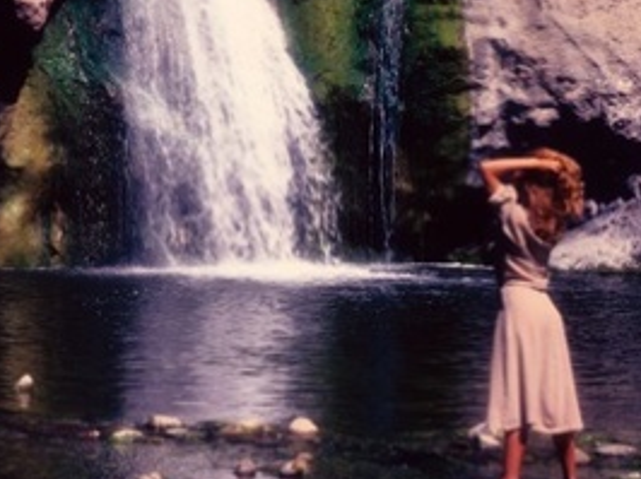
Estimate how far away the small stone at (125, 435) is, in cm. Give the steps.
Edge pixels: (110, 434), (144, 434)
Physical size ≈ 24.4 cm
Size in pixels = 144 - 110 = 34 px
Focal length ≈ 1780 px
Distance from the camera = focal length × physical size / size in pixels = 1780 × 24.4 / 34 = 1277.4 cm
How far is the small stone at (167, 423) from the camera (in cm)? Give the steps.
Edge pixels: (146, 425), (185, 425)
Physical size ≈ 29.3 cm
Size in pixels = 185 - 146 = 39 px
Distance from the camera = focal length × physical size / size in pixels = 1780 × 29.3 / 39 = 1337.3 cm
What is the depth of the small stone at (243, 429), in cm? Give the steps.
Edge pixels: (219, 429), (267, 429)
Physical size ≈ 34.5 cm
Size in pixels = 267 - 219 = 48 px
Distance from the camera = focal length × physical size / size in pixels = 1780 × 34.5 / 48 = 1279.4 cm
